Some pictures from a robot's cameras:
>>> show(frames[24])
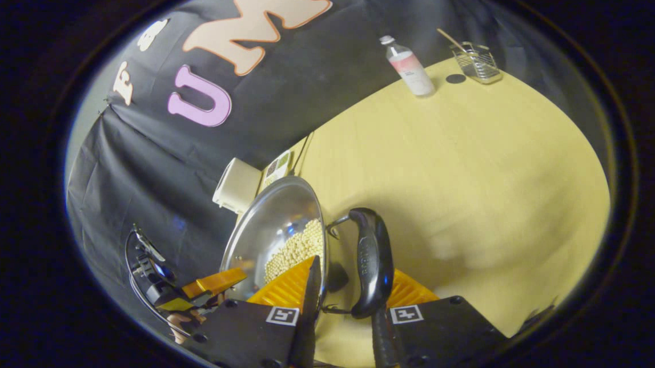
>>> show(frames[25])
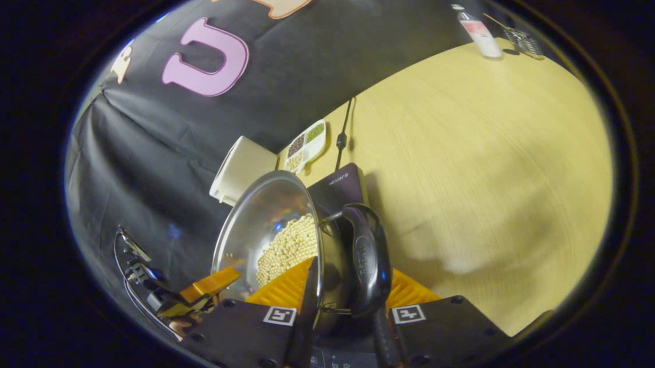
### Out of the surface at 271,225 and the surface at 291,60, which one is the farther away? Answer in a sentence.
That's the surface at 291,60.

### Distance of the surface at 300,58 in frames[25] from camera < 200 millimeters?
No

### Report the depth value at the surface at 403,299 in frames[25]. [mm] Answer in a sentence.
It's 75 millimeters away.

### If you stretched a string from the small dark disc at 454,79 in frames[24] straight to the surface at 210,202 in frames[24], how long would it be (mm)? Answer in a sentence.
That's roughly 1194 millimeters.

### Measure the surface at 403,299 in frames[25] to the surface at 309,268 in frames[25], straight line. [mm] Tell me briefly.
Approximately 70 millimeters.

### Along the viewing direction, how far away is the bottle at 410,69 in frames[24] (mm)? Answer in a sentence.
It's about 288 millimeters away.

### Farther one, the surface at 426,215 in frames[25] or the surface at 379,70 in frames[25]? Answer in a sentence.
I'd go with the surface at 379,70 in frames[25].

